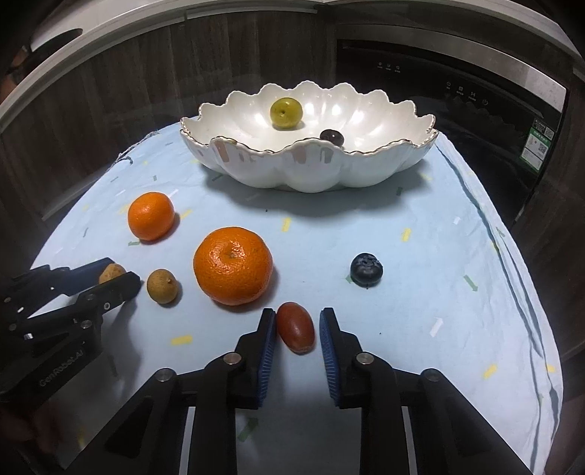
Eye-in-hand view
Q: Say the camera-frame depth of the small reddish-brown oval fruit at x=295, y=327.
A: Approximately 10.9 centimetres.
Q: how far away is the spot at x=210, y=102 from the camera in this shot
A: Approximately 50.7 centimetres.
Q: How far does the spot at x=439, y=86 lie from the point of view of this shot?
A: Approximately 31.7 centimetres.
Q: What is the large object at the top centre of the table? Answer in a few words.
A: A white scalloped bowl
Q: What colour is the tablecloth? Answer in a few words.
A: Light blue
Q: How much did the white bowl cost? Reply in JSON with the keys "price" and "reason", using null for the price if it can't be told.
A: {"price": null, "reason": "The photo doesn't show what the bowl cost."}
